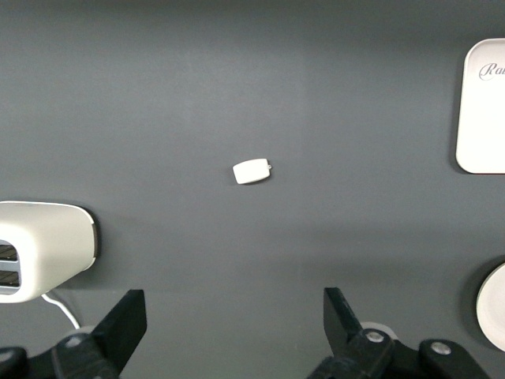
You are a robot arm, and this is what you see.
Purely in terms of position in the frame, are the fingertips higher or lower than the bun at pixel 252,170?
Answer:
Lower
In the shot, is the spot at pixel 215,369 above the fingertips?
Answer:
No
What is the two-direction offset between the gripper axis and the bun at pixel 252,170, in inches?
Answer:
Right: 0.2 inches, up: 2.7 inches
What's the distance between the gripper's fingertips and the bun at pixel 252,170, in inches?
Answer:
About 15.5 inches
